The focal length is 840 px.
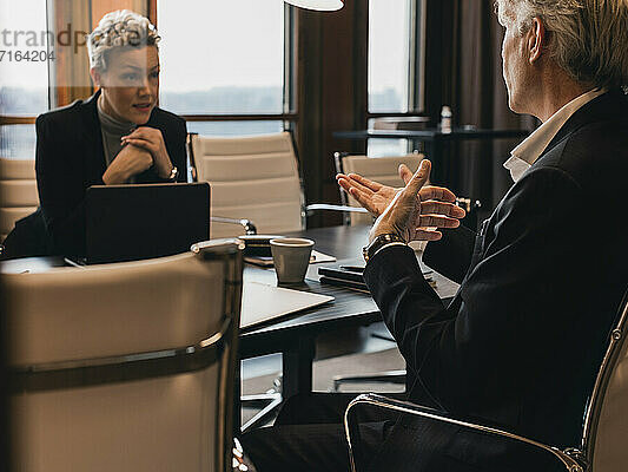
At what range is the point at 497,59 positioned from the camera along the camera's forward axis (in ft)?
16.6

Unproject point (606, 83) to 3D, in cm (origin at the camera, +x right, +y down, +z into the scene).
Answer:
(47, -25, 134)

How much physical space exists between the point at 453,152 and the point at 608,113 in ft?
13.1

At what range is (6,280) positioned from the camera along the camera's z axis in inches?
9.3

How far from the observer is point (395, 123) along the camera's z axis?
175 inches

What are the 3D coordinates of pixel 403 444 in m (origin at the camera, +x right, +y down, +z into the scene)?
(0.14, 0.34, 1.35)

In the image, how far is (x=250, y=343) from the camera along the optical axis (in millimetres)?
1421

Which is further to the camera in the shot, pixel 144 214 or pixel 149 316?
pixel 144 214

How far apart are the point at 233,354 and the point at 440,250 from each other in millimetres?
865

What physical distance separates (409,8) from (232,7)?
1.34m

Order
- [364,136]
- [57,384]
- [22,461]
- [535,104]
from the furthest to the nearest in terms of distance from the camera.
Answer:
[364,136], [535,104], [57,384], [22,461]

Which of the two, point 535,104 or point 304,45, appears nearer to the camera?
point 535,104

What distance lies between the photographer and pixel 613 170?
119cm

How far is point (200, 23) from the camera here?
4127 mm

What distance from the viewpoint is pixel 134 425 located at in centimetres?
88

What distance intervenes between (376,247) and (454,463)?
14.3 inches

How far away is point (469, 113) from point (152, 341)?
4.61 meters

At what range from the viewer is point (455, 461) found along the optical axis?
1.29 m

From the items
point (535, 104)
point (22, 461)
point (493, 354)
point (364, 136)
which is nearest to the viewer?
point (22, 461)

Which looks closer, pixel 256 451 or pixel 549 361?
pixel 549 361

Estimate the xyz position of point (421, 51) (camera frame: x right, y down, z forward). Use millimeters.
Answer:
(669, -1151, 5208)

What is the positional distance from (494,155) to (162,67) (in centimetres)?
217

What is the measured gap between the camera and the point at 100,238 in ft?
5.27
